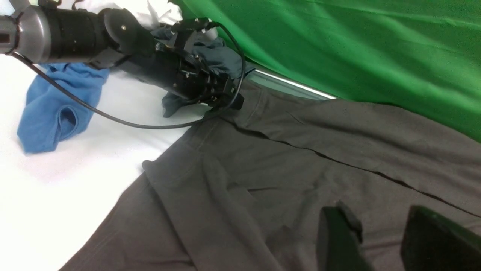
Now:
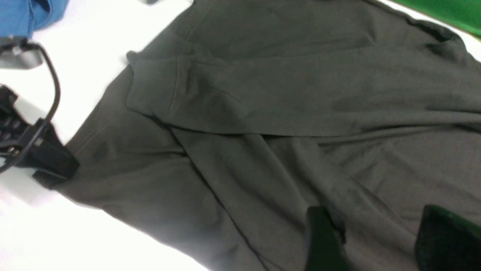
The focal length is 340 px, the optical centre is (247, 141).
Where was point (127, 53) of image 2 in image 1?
[143, 162]
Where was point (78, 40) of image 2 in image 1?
[98, 150]
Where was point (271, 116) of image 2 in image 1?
[276, 223]
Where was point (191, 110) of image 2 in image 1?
[198, 217]
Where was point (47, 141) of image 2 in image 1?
moved
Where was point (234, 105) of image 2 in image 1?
[240, 211]
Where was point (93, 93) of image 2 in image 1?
[107, 200]
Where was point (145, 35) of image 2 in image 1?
[160, 145]
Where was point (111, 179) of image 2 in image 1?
out of view
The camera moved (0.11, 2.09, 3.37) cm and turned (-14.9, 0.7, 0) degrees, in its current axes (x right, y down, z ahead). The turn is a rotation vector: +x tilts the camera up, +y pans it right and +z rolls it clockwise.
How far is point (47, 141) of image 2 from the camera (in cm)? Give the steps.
Same point in image 1: it moved, so can't triangulate
Depth by eye ≈ 35.3 cm
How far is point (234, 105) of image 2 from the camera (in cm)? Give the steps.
Same point in image 1: (240, 211)
Lens distortion: small
With the camera's turn undone = (240, 211) rotated by (14.9, -0.7, 0) degrees = (236, 122)
Parallax in y = 122 - 105 = 17 px
Pixels from centre = 122 - 141 = -19 px
Depth = (focal length * move down - pixels from centre * move ahead) / parallax = (340 * 2.09 - (-19) * 3.37) / 17 = (710.6 - (-64.03)) / 17 = 774.63 / 17 = 45.6 cm
